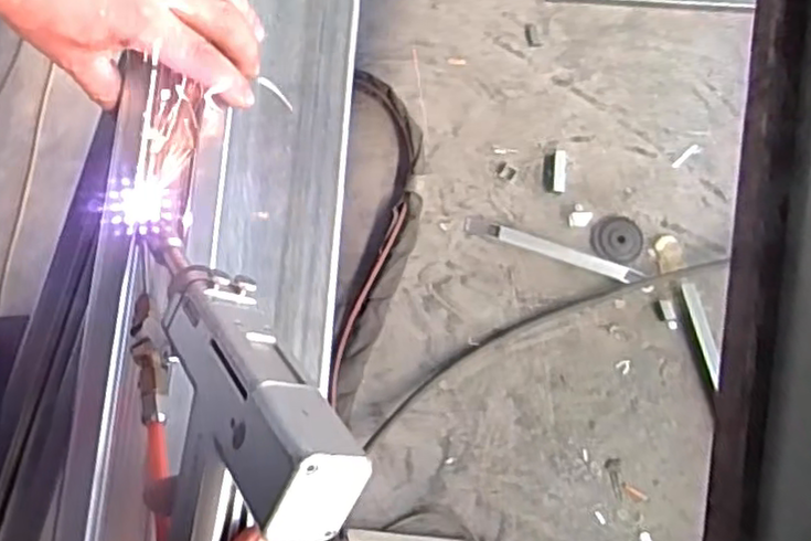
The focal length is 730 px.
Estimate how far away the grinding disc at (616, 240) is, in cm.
140.0
